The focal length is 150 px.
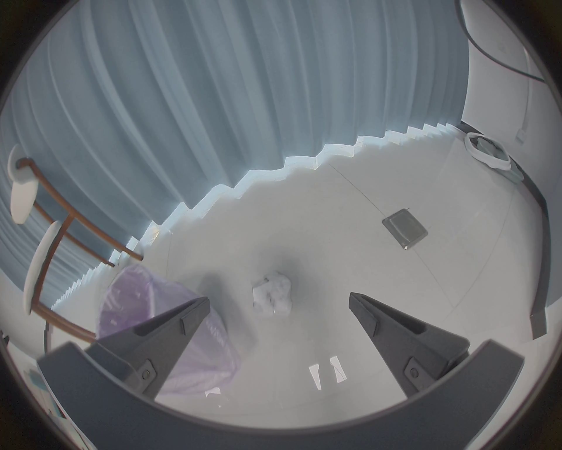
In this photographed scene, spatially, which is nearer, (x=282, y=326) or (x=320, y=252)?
(x=282, y=326)

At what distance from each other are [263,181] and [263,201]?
13.5 centimetres

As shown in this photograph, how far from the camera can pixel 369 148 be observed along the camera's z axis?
2.183 ft

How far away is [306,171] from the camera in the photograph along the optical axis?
65.0cm

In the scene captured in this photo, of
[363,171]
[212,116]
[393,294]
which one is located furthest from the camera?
[363,171]

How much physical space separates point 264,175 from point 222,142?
9.86 inches

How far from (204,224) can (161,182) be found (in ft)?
0.967

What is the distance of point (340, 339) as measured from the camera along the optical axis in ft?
0.898

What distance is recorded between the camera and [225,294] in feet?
1.310

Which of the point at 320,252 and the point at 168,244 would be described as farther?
the point at 168,244

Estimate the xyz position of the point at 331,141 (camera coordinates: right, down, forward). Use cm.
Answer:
(25.1, -41.4, 67.6)

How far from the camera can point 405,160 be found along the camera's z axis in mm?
563

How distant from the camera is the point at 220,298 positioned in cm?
39.4

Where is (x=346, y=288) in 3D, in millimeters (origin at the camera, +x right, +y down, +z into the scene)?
(163, 159, 341)

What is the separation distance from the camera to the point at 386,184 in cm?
50.8

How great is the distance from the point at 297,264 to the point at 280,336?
0.629 ft

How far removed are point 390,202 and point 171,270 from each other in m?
0.847

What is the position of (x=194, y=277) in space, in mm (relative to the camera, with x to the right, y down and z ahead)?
(-294, 180, 456)

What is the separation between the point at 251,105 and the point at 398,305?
736 mm

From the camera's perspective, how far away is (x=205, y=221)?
609mm

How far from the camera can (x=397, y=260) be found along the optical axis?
34.4cm

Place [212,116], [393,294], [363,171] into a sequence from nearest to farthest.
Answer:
[393,294] → [212,116] → [363,171]

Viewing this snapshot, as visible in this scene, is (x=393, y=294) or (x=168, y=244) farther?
(x=168, y=244)
